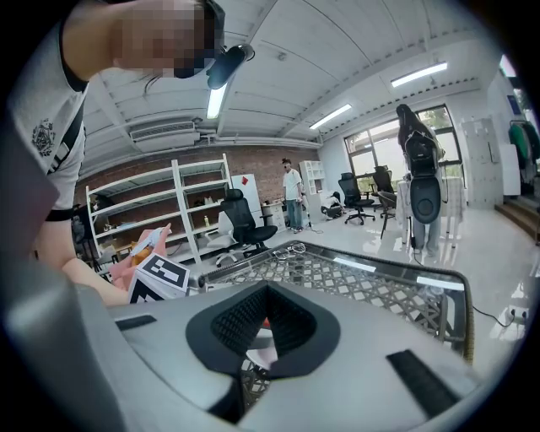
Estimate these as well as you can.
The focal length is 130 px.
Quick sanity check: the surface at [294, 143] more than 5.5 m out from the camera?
No
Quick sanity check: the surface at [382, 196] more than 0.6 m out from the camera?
Yes
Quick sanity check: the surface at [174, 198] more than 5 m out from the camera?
No
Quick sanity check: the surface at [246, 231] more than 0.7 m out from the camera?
Yes
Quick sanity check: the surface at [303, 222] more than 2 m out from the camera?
Yes
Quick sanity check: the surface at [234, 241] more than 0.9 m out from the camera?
Yes
